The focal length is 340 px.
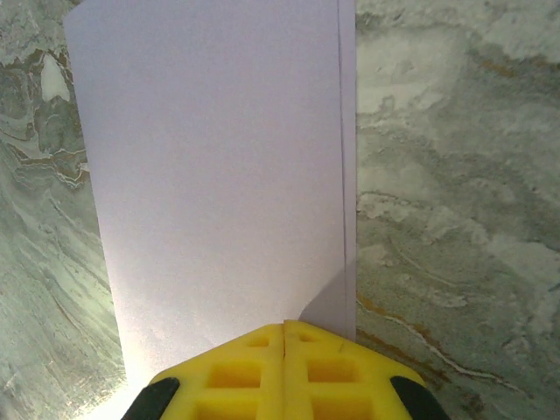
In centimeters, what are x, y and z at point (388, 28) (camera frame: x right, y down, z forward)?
(2.1, -3.5, 6.5)

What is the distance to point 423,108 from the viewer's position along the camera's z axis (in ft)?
0.213

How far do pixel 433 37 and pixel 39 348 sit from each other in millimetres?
252

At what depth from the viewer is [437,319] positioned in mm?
72

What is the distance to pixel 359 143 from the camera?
0.240 feet

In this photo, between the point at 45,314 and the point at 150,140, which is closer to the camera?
the point at 150,140

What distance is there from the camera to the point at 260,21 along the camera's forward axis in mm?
79

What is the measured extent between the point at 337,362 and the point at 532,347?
3.7 cm

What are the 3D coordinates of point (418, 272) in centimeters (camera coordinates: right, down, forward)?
(2.9, 1.3, 7.2)

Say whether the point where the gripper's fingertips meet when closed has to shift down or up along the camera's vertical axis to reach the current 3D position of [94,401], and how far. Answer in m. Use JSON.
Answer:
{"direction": "down", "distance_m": 0.064}

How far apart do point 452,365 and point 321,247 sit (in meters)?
0.038

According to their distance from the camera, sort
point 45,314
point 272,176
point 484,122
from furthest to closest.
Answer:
point 45,314, point 272,176, point 484,122

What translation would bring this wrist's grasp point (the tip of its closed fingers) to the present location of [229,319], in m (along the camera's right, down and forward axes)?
(-0.017, -0.002, 0.012)

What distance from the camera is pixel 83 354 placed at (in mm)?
172

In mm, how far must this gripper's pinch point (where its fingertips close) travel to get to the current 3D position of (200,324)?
35

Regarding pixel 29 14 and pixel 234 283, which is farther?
pixel 29 14

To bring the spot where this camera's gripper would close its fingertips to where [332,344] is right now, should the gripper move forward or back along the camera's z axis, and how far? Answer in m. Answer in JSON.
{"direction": "back", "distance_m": 0.017}

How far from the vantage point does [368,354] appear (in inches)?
2.81

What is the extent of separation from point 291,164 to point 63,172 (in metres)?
0.114

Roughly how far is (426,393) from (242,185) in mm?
61

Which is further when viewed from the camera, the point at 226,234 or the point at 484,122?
the point at 226,234

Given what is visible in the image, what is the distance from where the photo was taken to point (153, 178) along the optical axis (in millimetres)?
111

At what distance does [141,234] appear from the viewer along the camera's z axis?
12.1 cm

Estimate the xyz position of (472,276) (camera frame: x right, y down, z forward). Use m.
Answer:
(0.037, 0.013, 0.066)

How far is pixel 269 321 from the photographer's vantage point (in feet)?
0.318

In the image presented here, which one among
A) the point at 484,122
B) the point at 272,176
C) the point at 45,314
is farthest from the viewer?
the point at 45,314

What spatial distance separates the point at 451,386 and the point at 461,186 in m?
0.043
